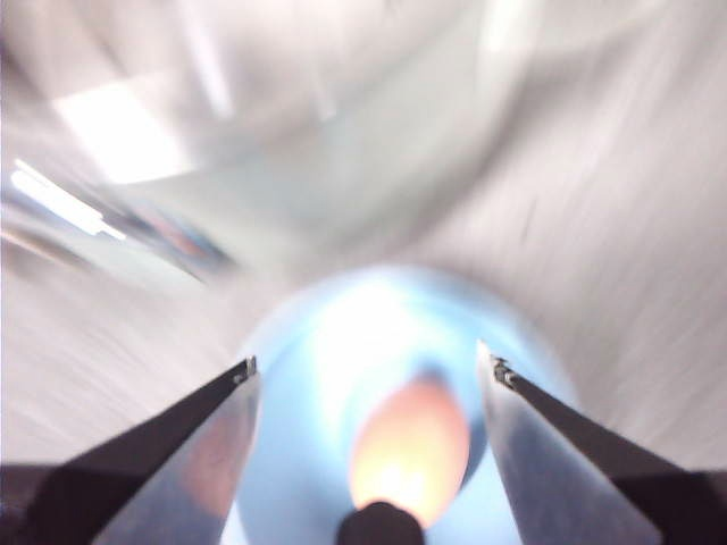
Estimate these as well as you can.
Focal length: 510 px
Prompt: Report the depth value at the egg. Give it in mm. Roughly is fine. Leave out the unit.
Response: 177

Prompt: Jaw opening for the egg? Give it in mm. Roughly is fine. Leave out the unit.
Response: 39

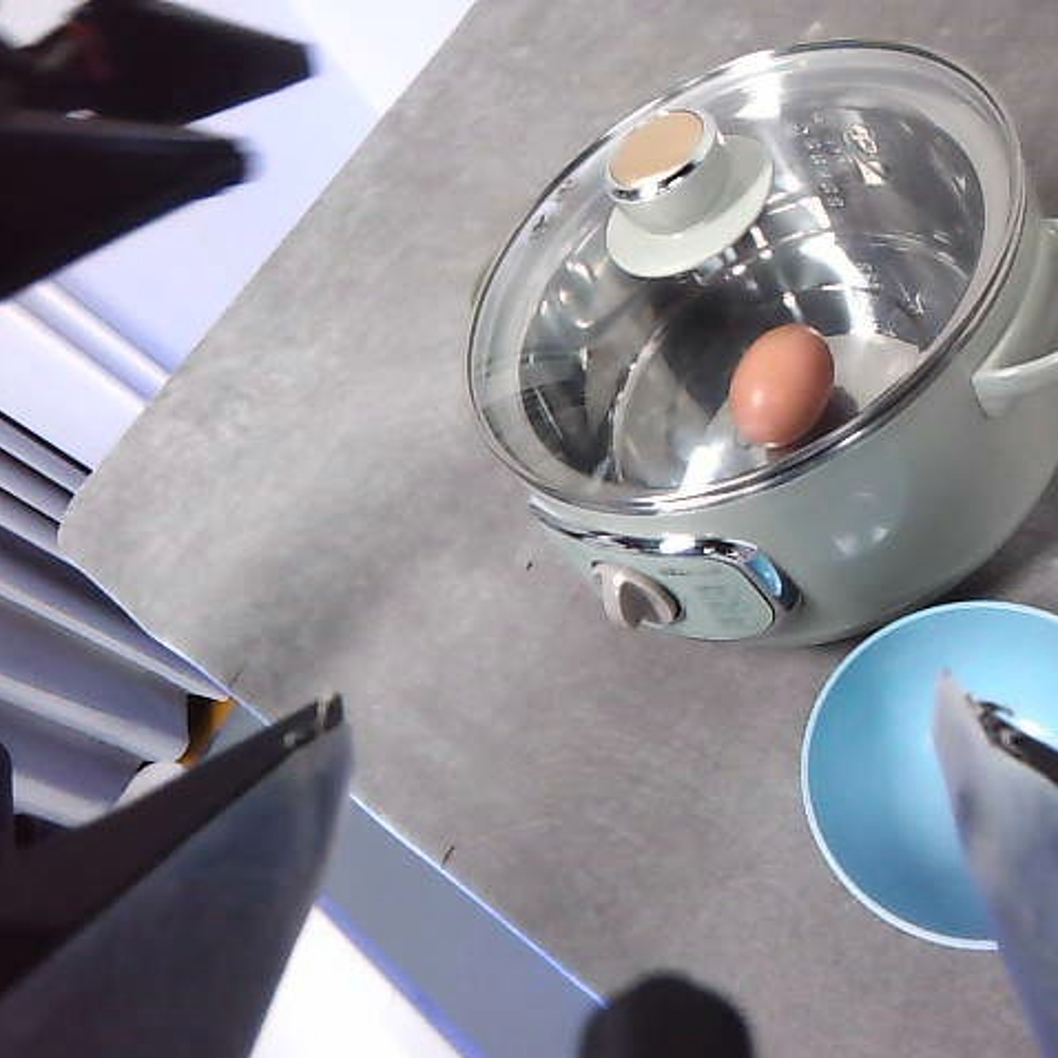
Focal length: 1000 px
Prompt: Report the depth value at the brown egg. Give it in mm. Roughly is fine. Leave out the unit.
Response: 417

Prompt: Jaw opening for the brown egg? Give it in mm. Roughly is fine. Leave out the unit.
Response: 43

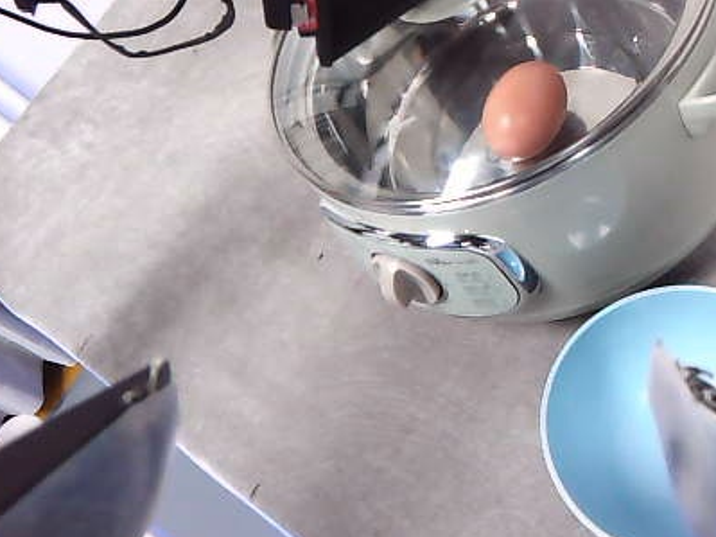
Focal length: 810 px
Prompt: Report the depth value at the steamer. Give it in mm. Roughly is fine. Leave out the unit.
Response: 339

